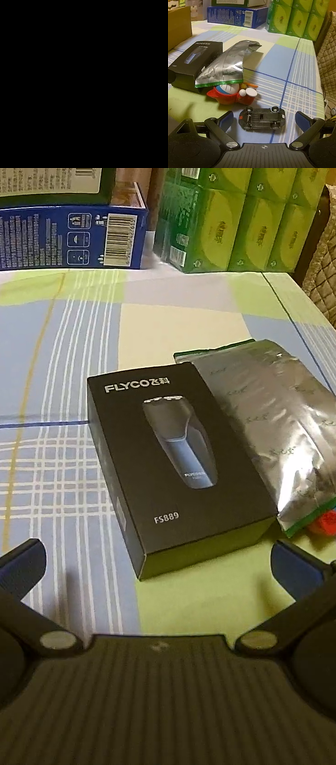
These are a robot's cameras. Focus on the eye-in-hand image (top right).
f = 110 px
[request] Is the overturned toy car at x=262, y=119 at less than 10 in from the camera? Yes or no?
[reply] Yes
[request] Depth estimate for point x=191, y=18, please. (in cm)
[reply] Maybe 51 cm.
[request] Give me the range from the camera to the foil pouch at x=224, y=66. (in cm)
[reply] Depth: 16 cm.
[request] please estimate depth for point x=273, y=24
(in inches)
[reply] Roughly 16 in.
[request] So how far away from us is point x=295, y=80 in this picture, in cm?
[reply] Close to 24 cm.
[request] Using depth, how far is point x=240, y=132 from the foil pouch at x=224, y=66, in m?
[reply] It comes to 0.10 m.
